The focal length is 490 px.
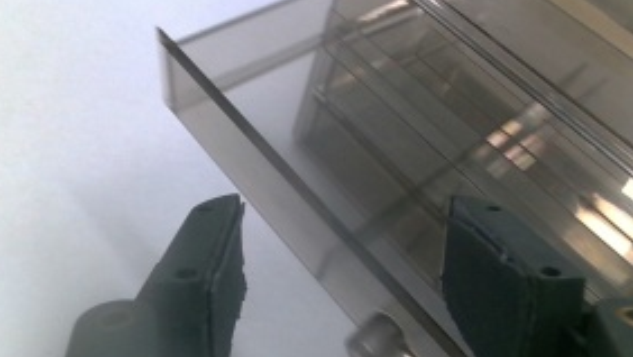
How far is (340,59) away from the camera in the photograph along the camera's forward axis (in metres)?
0.199

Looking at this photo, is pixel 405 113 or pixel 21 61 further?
pixel 21 61

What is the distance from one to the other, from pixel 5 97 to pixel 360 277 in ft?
0.681

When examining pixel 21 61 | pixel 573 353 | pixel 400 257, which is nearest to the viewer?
pixel 573 353

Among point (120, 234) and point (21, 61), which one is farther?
point (21, 61)

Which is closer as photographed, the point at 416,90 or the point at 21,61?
the point at 416,90

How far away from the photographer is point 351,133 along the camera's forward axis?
0.702 feet

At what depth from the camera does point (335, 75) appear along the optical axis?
20.5cm

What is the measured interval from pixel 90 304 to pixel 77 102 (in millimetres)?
108

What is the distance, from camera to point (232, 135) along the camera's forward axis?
13.0 centimetres

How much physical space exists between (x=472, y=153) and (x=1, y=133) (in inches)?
8.03

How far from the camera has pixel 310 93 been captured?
0.222m

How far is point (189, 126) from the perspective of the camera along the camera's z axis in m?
0.153

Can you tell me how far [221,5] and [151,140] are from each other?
117 millimetres

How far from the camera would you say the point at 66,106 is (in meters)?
0.235

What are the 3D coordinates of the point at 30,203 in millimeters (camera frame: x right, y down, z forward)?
(-121, 10, 201)

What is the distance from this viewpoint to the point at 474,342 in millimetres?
85

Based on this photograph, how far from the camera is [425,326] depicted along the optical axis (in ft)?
0.279

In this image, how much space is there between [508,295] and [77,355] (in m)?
0.063

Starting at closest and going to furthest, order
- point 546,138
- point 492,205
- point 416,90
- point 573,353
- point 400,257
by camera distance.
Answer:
point 573,353 < point 492,205 < point 546,138 < point 416,90 < point 400,257

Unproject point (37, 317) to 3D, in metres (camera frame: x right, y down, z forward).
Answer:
(-0.104, 0.052, 0.174)

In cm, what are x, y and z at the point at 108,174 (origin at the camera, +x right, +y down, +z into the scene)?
(-9.4, -0.2, 21.8)

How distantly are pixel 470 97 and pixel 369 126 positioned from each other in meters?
0.050
